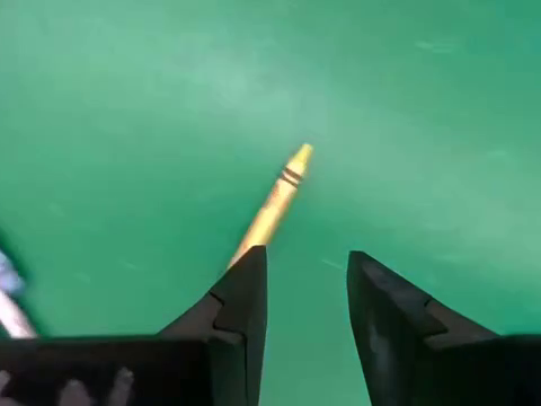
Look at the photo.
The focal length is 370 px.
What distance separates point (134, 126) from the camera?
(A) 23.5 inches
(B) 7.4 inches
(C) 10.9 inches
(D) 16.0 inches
(B) 7.4 inches

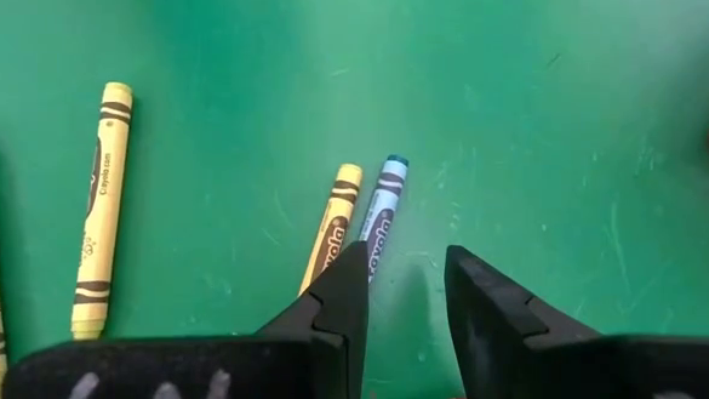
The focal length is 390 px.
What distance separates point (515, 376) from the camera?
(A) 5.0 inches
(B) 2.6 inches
(B) 2.6 inches

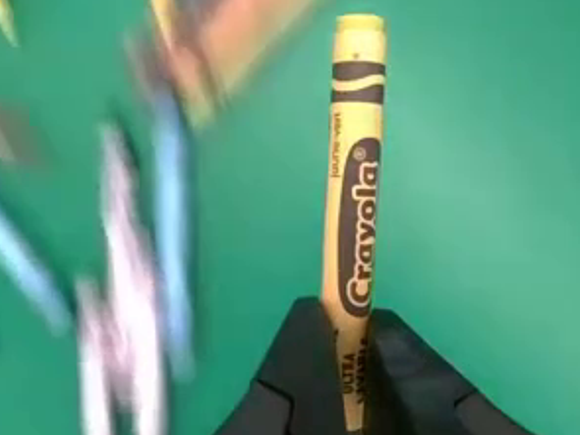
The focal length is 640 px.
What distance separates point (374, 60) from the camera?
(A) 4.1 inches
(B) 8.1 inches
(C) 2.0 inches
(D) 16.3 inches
(A) 4.1 inches

